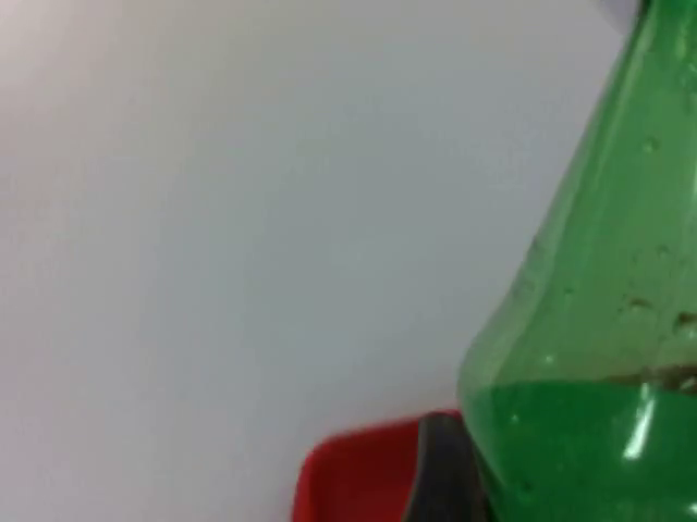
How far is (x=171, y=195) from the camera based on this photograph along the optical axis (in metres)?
0.429

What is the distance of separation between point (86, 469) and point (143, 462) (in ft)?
0.094

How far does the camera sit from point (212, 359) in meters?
0.383

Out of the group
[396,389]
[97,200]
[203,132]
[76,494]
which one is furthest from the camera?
[203,132]

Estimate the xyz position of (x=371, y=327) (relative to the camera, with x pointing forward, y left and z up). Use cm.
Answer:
(40.1, -1.5, -2.9)

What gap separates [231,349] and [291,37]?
0.247 metres

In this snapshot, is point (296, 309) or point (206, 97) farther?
point (206, 97)

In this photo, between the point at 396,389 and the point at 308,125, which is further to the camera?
the point at 308,125

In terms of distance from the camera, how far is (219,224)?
1.386ft

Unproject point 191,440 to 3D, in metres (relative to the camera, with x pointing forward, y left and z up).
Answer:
(0.362, 0.085, -0.088)

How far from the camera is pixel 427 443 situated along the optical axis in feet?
0.350

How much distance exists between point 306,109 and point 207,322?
0.173m

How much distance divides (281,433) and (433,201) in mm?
184

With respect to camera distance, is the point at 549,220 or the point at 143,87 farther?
the point at 143,87

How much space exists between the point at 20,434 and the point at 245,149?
221 millimetres

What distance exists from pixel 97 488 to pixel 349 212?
21.9cm

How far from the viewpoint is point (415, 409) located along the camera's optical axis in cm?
38.1

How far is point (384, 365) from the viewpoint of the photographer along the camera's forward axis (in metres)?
0.391

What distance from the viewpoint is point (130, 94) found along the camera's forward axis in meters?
0.460

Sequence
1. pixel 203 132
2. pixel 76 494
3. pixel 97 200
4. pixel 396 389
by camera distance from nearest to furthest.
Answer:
pixel 76 494 < pixel 396 389 < pixel 97 200 < pixel 203 132

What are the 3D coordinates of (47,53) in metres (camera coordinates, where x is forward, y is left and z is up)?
(0.468, 0.209, 0.158)

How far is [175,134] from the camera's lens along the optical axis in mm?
449

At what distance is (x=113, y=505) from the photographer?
344mm
